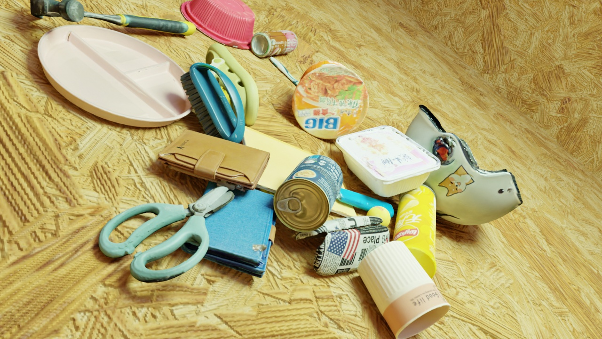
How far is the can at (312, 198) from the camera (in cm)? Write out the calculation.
Edge pixels: (336, 163), (284, 224)
Real size across the view ≈ 11.3 cm
Apparent size = sqrt((336 - 284)^2 + (224 - 163)^2) = 80 px
Focal length ≈ 430 px
Depth = focal length * real size / apparent size = 430 * 11.3 / 80 = 60.7 cm
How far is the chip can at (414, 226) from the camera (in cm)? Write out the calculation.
Edge pixels: (430, 188), (430, 277)
Real size across the view ≈ 15.2 cm
Apparent size = 277 - 188 = 89 px
Depth = focal length * real size / apparent size = 430 * 15.2 / 89 = 73.4 cm
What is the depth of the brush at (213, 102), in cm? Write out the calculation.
Edge pixels: (197, 62), (238, 142)
Real size across the view ≈ 13.9 cm
Apparent size = sqrt((238 - 197)^2 + (142 - 62)^2) = 90 px
Depth = focal length * real size / apparent size = 430 * 13.9 / 90 = 66.4 cm
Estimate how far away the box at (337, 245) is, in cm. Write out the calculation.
Edge pixels: (313, 263), (389, 231)
Real size across the view ≈ 12.0 cm
Apparent size = sqrt((389 - 313)^2 + (263 - 231)^2) = 82 px
Depth = focal length * real size / apparent size = 430 * 12.0 / 82 = 62.9 cm
